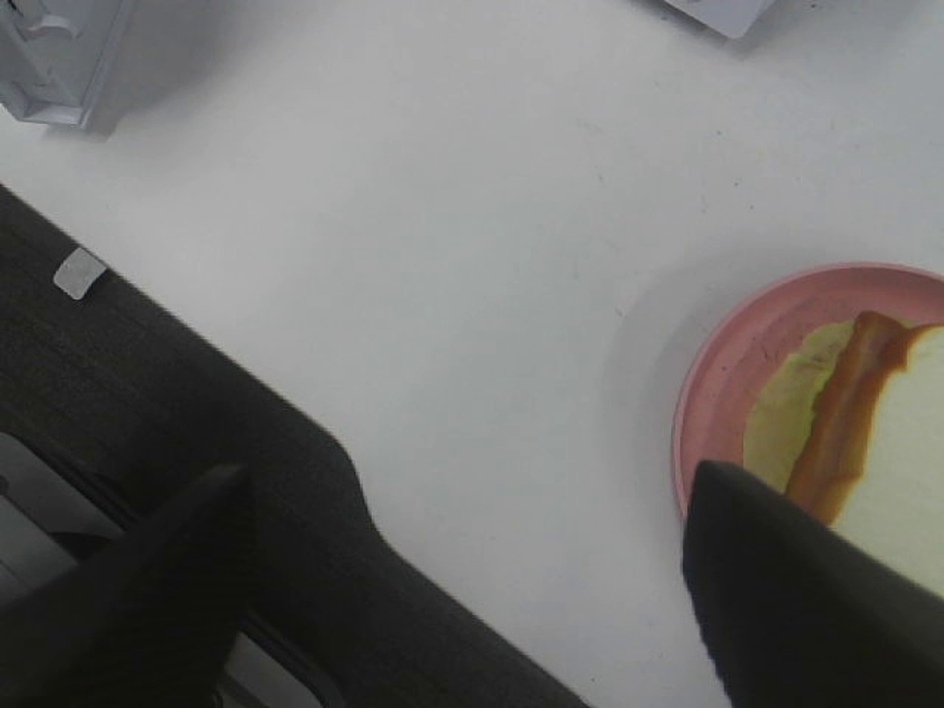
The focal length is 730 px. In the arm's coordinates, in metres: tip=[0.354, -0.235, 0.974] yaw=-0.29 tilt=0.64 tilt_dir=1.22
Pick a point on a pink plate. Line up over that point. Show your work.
Pink plate: at (769, 325)
Spot straight below the gripper: (436, 525)
Gap right in the image ~ 0.163 m
Gap up in the image ~ 0.096 m
Image right, in the arm's axes = (cos(yaw), sin(yaw)) = (cos(-0.29), sin(-0.29)) = (0.958, -0.286)
Image up, in the arm's axes = (-sin(yaw), cos(yaw)) = (0.286, 0.958)
Move = gap right * image right + gap up * image up = 0.163 * (0.958, -0.286) + 0.096 * (0.286, 0.958) = (0.184, 0.045) m
Goal = tip + move = (0.354, -0.235) + (0.184, 0.045) = (0.538, -0.190) m
Distance to move = sqrt(0.184**2 + 0.045**2) = 0.189 m
Lined up to begin with (within 0.02 m)? 0.189 >= 0.02, so no
